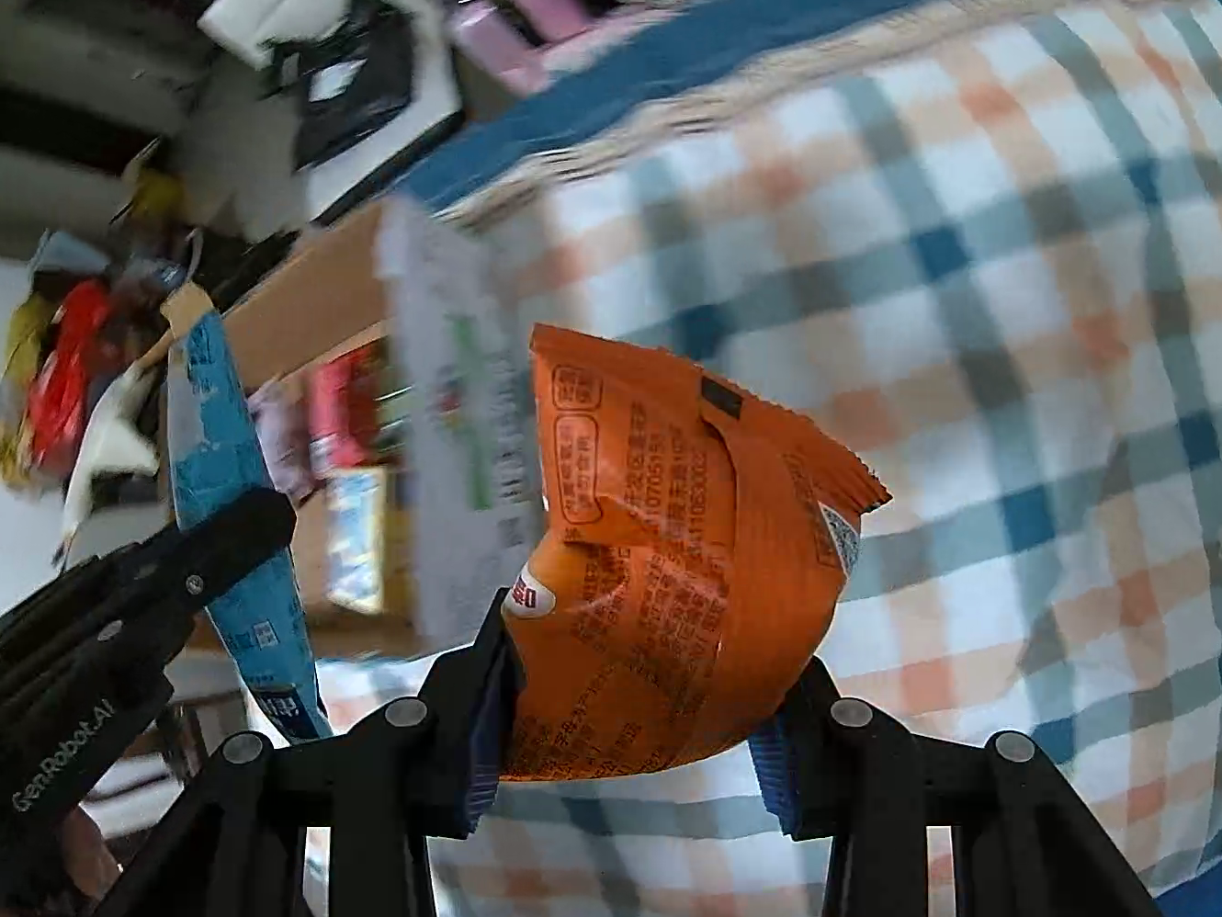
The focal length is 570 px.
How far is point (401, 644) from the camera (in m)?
0.243
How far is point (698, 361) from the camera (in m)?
0.307
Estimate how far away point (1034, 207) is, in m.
0.219
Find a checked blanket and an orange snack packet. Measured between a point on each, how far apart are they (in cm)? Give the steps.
Checked blanket: pixel (1031, 234), depth ≈ 22.2 cm
Orange snack packet: pixel (678, 591), depth ≈ 7.4 cm
Offset across the image ≈ 24.5 cm
Depth offset = 22.2 − 7.4 = 14.8 cm
Total distance = √(offset across the image² + depth offset²) = √(24.5² + 14.8²) = 28.6 cm
